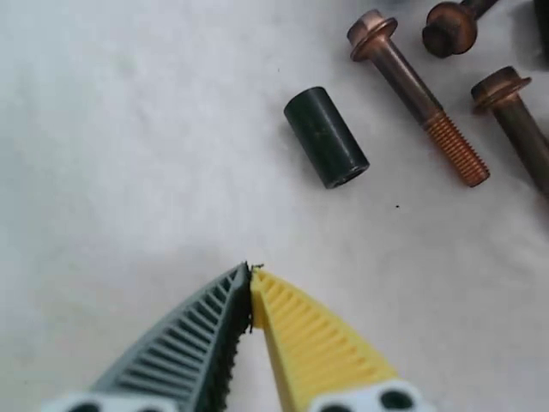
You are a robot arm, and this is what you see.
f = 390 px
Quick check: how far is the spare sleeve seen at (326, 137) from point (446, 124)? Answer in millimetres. My estimate is 45 mm.
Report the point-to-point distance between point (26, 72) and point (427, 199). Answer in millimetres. Roughly 180 mm.
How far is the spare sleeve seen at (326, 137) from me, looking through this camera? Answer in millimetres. 141 mm or so.
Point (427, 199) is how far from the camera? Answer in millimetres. Looks like 151 mm.
